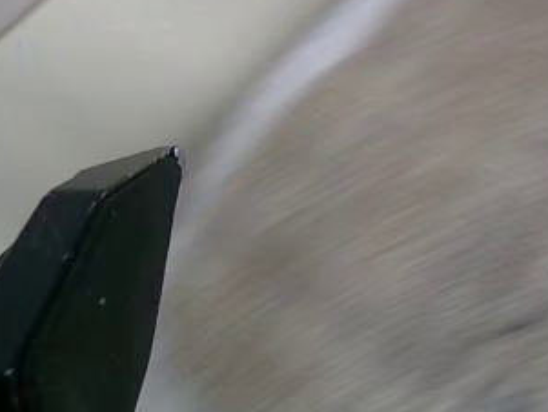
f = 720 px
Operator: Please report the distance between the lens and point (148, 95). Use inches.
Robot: 7.7 inches.
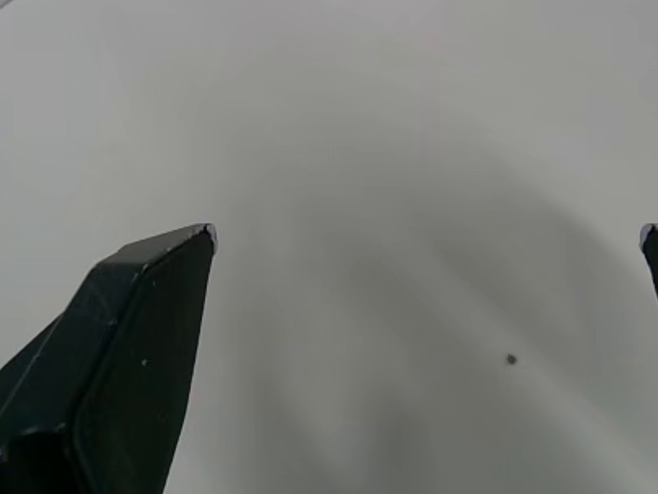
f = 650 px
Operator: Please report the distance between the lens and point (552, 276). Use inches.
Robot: 5.8 inches.
